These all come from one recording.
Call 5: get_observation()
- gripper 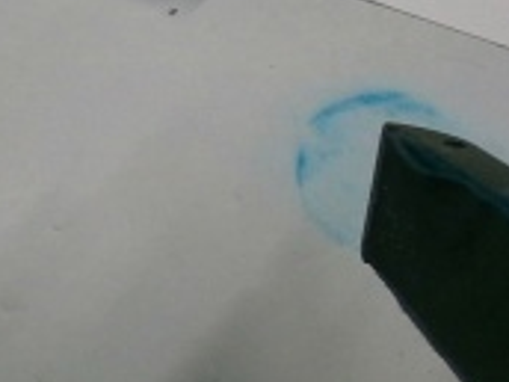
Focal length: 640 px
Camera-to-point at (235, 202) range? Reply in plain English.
The depth of the point at (235, 202) is 6.3 in.
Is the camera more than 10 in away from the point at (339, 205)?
no
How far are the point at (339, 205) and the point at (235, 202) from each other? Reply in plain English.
Straight-line distance, the point at (339, 205) to the point at (235, 202): 1.0 in.
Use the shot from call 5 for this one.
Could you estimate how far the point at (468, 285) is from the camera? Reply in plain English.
The camera's distance to the point at (468, 285) comes out to 3.7 in.
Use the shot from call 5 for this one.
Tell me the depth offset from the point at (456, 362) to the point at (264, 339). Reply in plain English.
The difference in camera distance, the point at (264, 339) minus the point at (456, 362), is 1.8 in.
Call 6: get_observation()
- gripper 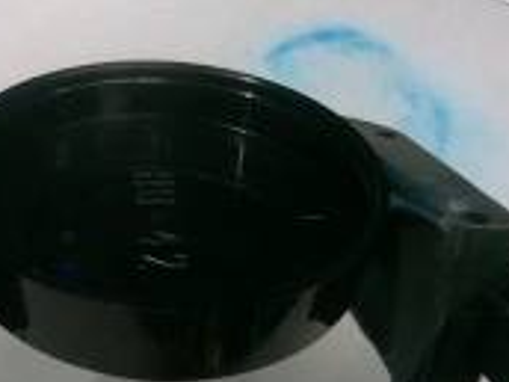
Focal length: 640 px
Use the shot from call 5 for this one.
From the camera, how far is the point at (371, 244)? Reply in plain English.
Along the camera's viewing axis, the point at (371, 244) is 4.5 in out.
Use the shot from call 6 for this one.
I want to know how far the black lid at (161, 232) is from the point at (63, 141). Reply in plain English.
From the black lid at (161, 232) to the point at (63, 141) it is 0.8 in.
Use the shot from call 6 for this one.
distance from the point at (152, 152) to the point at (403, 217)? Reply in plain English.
The actual distance between the point at (152, 152) and the point at (403, 217) is close to 1.5 in.
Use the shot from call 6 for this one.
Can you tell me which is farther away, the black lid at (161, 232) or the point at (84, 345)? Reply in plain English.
In terms of distance to the camera, between the black lid at (161, 232) and the point at (84, 345) the larger belongs to the black lid at (161, 232).
